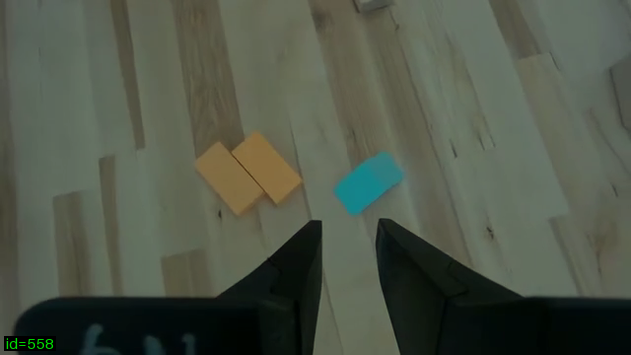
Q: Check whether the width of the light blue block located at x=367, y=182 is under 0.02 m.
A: no
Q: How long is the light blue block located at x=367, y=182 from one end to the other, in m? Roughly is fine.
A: 0.06 m
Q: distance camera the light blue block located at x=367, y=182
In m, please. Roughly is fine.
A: 0.26 m
